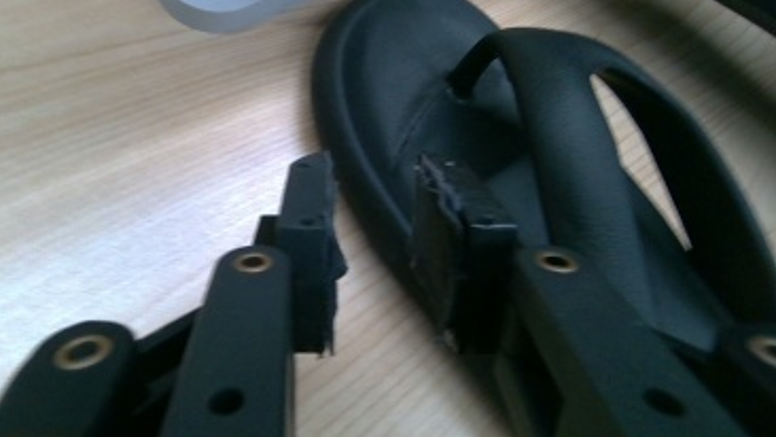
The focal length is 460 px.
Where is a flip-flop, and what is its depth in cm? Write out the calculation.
Pixel: (401, 109)
Opposite edges: (324, 139), (734, 185)
Size in the image = sqrt((734 - 324)^2 + (185 - 139)^2) = 413 px
Real size ≈ 14.6 cm
Depth = focal length * real size / size in the image = 460 * 14.6 / 413 = 16.3 cm
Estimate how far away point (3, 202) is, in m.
0.14
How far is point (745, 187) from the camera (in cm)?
24.5
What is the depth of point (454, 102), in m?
0.19
